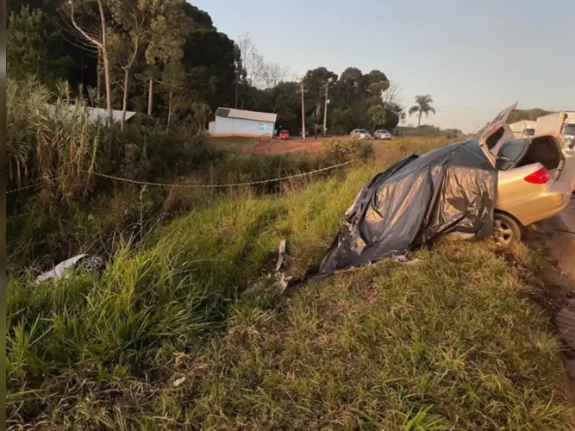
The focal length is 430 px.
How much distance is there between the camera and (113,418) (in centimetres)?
188

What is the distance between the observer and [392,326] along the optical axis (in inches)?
101

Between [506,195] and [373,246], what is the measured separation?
4.29ft

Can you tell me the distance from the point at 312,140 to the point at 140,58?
350cm

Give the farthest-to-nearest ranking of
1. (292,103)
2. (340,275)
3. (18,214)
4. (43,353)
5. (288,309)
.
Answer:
1. (292,103)
2. (18,214)
3. (340,275)
4. (288,309)
5. (43,353)

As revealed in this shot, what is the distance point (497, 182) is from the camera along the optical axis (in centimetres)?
394

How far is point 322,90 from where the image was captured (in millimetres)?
7844

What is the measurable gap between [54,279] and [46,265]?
2.36 metres

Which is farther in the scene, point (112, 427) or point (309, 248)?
point (309, 248)

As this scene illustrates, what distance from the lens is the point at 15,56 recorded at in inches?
104

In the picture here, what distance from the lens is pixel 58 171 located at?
573 cm

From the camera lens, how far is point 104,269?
3.18 m

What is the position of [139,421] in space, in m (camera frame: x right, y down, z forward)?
(-0.63, 0.88, 1.86)

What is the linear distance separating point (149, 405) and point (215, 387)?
300 millimetres

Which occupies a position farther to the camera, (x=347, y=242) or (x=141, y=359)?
(x=347, y=242)

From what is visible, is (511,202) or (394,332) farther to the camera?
(511,202)

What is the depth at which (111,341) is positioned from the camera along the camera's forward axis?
2.32 metres

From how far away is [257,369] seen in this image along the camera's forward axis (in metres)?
2.24

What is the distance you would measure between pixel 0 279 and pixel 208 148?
25.3 feet

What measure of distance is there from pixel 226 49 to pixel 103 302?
5278 mm

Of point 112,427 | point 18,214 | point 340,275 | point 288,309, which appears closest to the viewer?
point 112,427

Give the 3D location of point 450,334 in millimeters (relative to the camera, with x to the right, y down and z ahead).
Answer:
(919, 667, 2435)

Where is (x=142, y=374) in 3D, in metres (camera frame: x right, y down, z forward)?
(-0.73, 0.81, 2.21)
